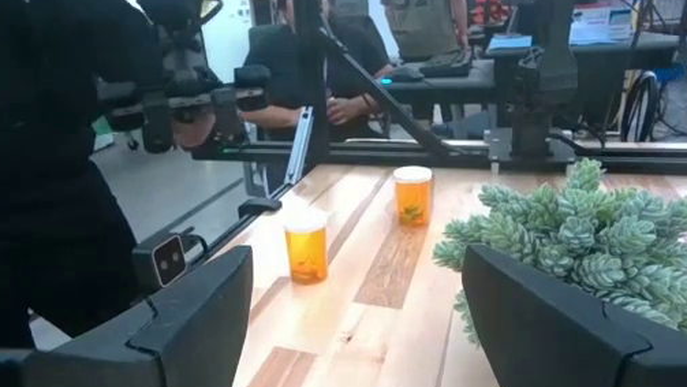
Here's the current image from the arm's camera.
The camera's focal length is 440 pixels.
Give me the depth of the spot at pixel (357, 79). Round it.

The depth is 0.77 metres.

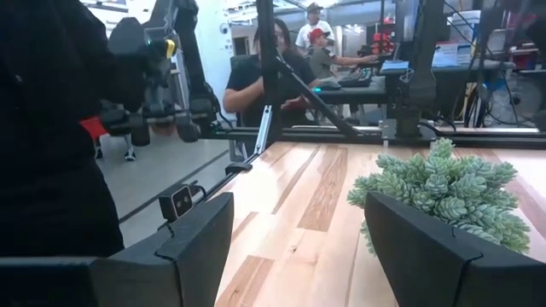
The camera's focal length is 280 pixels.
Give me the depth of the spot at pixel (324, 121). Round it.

The depth is 0.86 metres.

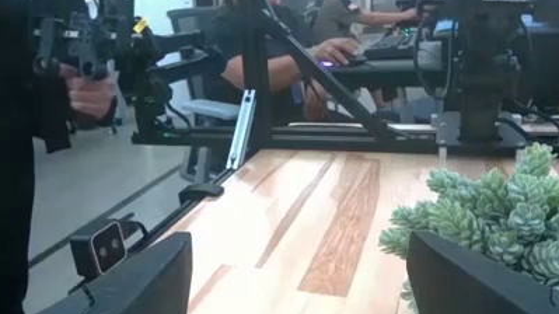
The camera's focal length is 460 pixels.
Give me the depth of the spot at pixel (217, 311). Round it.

The depth is 0.39 metres.

